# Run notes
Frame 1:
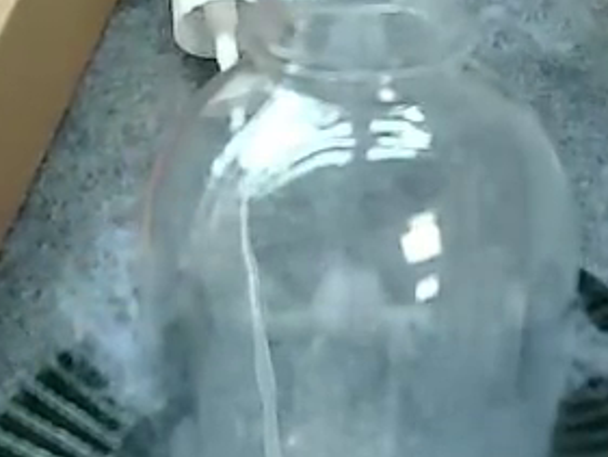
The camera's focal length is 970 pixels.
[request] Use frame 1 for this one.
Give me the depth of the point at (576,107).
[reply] 21.7cm
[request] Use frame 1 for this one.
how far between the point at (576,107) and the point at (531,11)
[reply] 2.6cm
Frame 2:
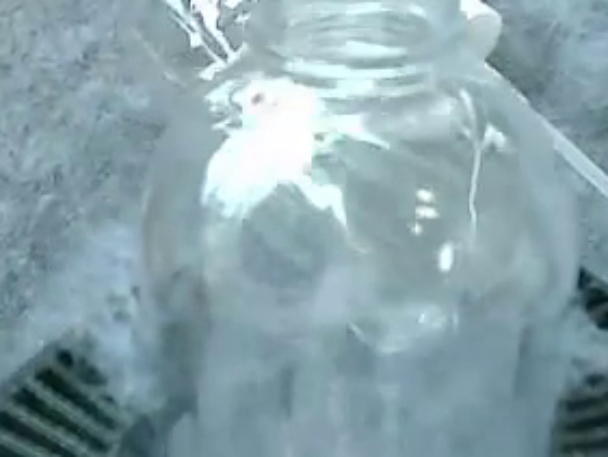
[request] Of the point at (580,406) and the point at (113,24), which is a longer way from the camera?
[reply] the point at (113,24)
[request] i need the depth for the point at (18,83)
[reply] 22.8cm
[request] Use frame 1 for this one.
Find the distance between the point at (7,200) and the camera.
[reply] 21.8cm
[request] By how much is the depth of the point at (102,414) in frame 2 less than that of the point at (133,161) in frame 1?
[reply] 12.1cm
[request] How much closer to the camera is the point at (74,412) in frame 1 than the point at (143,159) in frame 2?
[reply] 11.1cm
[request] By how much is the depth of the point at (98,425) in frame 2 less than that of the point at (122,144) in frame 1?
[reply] 12.5cm
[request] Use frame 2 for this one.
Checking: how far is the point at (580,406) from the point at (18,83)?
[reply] 16.5cm
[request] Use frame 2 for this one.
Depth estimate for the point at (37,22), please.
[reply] 23.5cm
